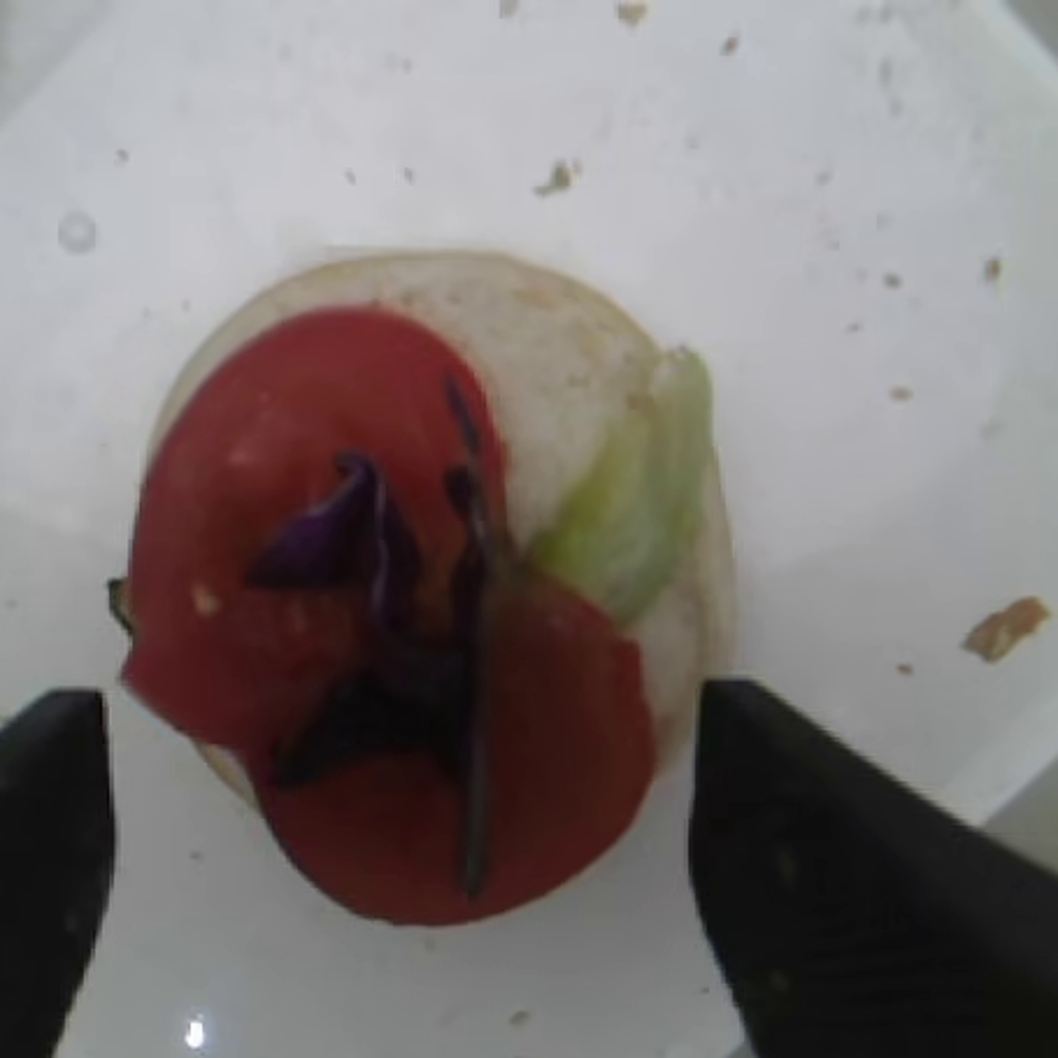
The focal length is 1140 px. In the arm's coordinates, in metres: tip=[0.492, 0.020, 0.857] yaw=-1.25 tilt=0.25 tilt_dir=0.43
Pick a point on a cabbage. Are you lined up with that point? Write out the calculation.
Cabbage: at (387, 640)
Where the gripper would land: (408, 678)
Gap right in the image ≈ -0.003 m
Gap up in the image ≈ 0.005 m
Image right, in the arm's axes = (cos(yaw), sin(yaw)) = (cos(-1.25), sin(-1.25)) = (0.315, -0.949)
Image up, in the arm's axes = (-sin(yaw), cos(yaw)) = (0.949, 0.315)
Move = gap right × image right + gap up × image up = -0.003 × (0.315, -0.949) + 0.005 × (0.949, 0.315) = (0.004, 0.004) m
Target = tip + move = (0.492, 0.020) + (0.004, 0.004) = (0.496, 0.024) m
Distance to move = √(0.004² + 0.004²) = 0.006 m
Lined up (within 0.02 m)? 0.006 < 0.02, so yes
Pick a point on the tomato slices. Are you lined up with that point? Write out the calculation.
Tomato slices: at (375, 833)
Where the gripper would land: (408, 678)
Gap right in the image ≈ -0.004 m
Gap up in the image ≈ -0.023 m
Image right, in the arm's axes = (cos(yaw), sin(yaw)) = (cos(-1.25), sin(-1.25)) = (0.315, -0.949)
Image up, in the arm's axes = (-sin(yaw), cos(yaw)) = (0.949, 0.315)
Move = gap right × image right + gap up × image up = -0.004 × (0.315, -0.949) + (-0.023) × (0.949, 0.315) = (-0.023, -0.003) m
Target = tip + move = (0.492, 0.020) + (-0.023, -0.003) = (0.469, 0.017) m
Distance to move = √((-0.023)² + (-0.003)²) = 0.023 m
Lined up (within 0.02 m)? 0.023 ≥ 0.02, so no
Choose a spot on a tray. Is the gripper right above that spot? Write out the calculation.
Tray: at (856, 280)
Where the gripper would land: (408, 678)
Gap right in the image ≈ 0.068 m
Gap up in the image ≈ 0.054 m
Image right, in the arm's axes = (cos(yaw), sin(yaw)) = (cos(-1.25), sin(-1.25)) = (0.315, -0.949)
Image up, in the arm's axes = (-sin(yaw), cos(yaw)) = (0.949, 0.315)
Move = gap right × image right + gap up × image up = 0.068 × (0.315, -0.949) + 0.054 × (0.949, 0.315) = (0.073, -0.048) m
Target = tip + move = (0.492, 0.020) + (0.073, -0.048) = (0.565, -0.028) m
Distance to move = √(0.073² + (-0.048)²) = 0.087 m
Lined up (within 0.02 m)? 0.087 ≥ 0.02, so no
